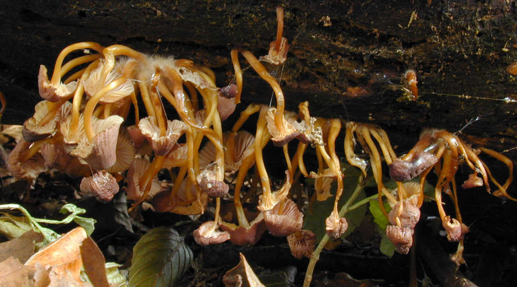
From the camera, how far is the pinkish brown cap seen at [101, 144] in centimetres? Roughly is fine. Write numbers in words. Twenty-eight centimetres.
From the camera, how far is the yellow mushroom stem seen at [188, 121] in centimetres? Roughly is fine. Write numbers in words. Thirty centimetres.
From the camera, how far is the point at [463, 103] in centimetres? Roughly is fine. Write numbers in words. Thirty-one centimetres.
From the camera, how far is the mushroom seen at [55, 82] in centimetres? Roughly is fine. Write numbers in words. Twenty-nine centimetres.
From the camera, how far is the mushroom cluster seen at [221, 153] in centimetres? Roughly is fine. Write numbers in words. Thirty-one centimetres.
